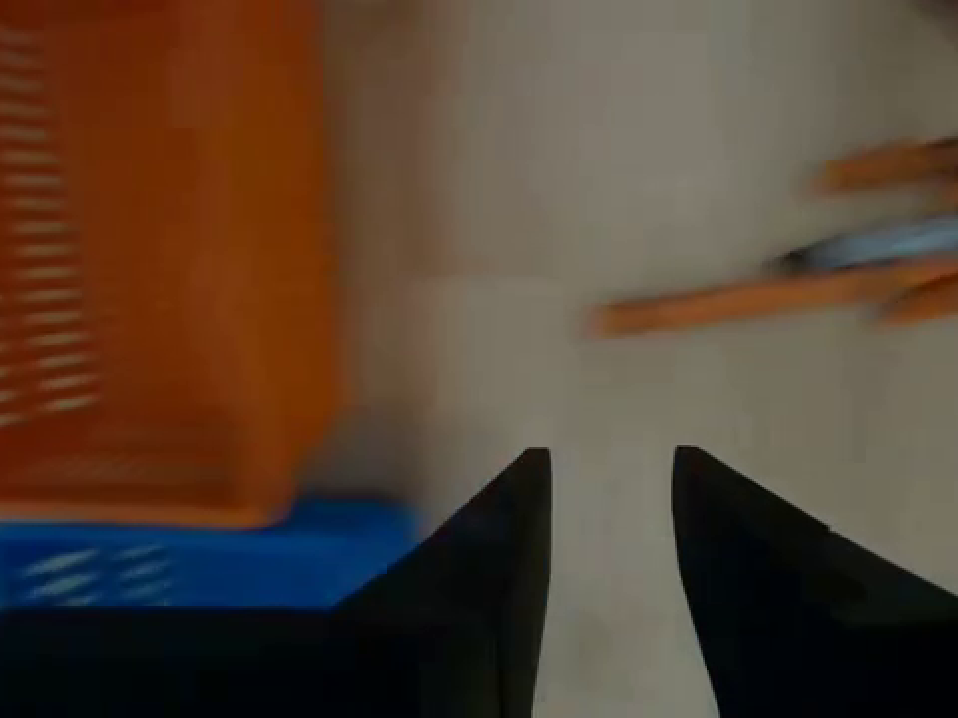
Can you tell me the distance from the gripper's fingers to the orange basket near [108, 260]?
The orange basket near [108, 260] sits 188 millimeters from the gripper's fingertips.

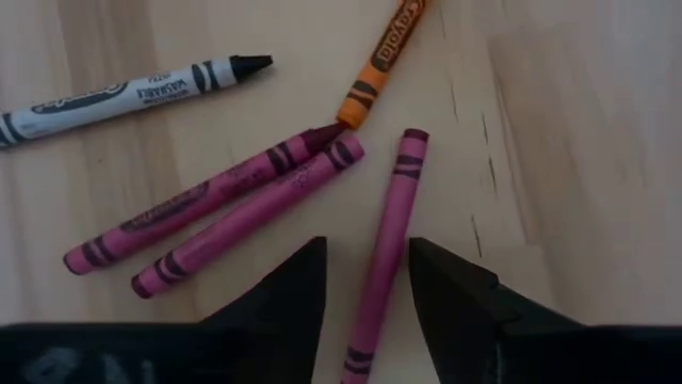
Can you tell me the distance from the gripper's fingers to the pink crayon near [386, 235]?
The pink crayon near [386, 235] sits 8 millimeters from the gripper's fingertips.

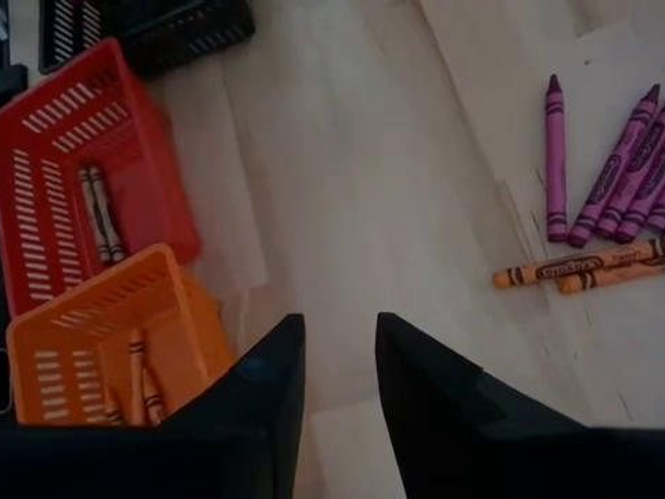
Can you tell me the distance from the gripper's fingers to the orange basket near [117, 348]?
The orange basket near [117, 348] sits 222 millimeters from the gripper's fingertips.

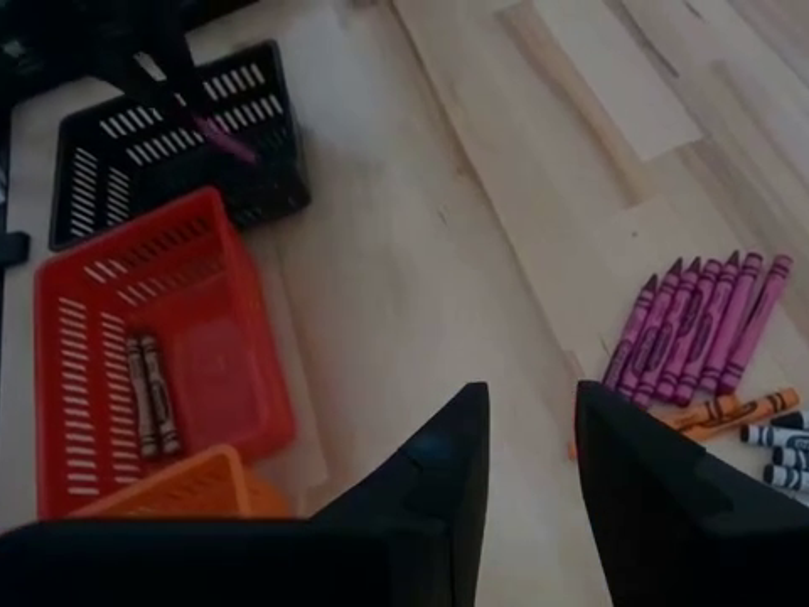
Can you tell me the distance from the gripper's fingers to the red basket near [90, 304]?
The red basket near [90, 304] sits 322 millimeters from the gripper's fingertips.

